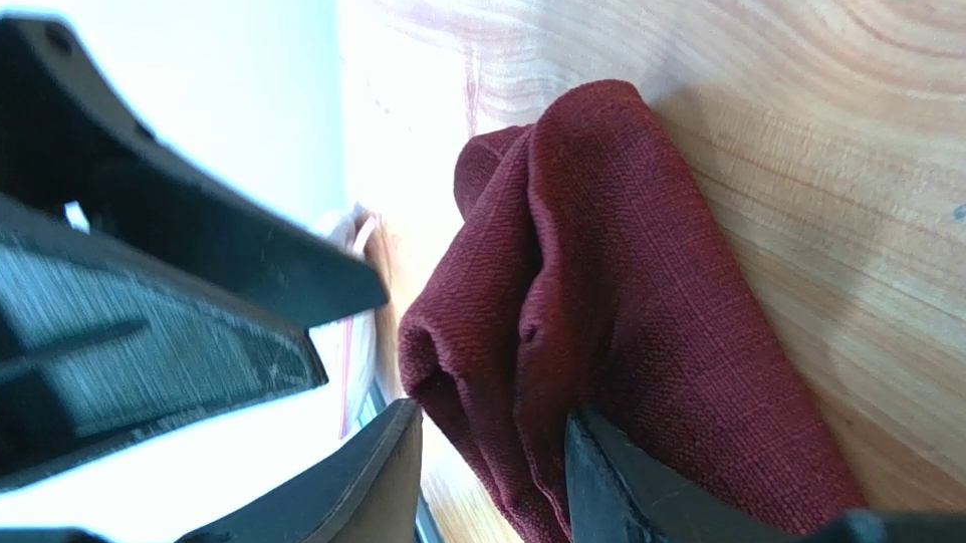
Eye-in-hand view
[INFO] fingertip distance (the napkin at pixel (x=612, y=284)): 41 mm.
